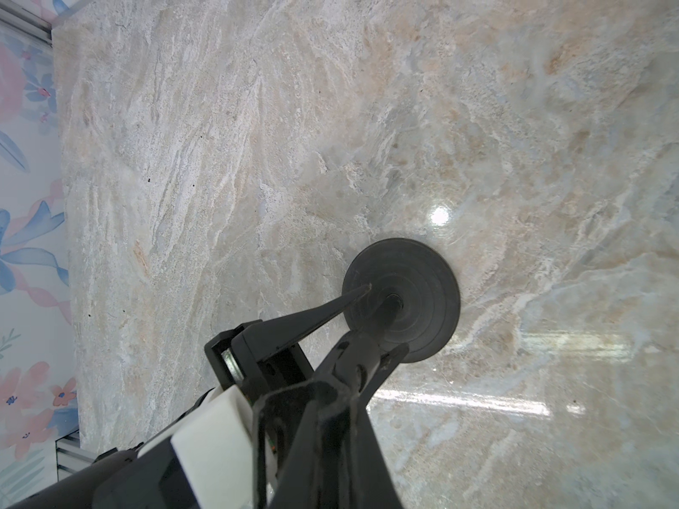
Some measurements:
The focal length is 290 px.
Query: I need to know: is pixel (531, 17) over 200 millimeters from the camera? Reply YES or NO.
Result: YES
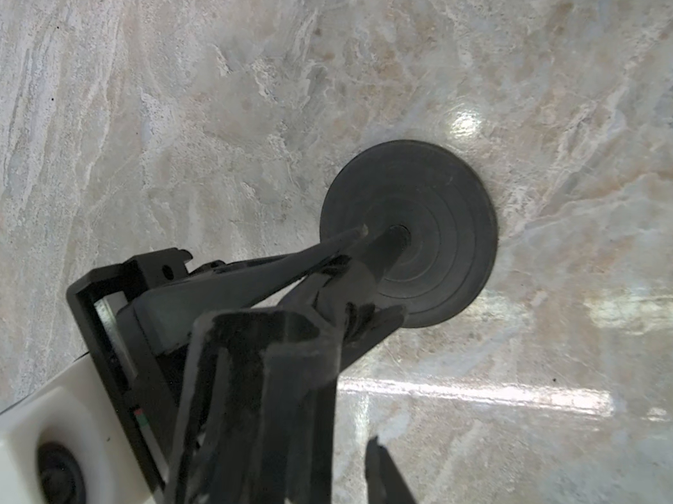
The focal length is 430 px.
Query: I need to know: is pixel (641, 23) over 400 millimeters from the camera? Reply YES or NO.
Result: NO
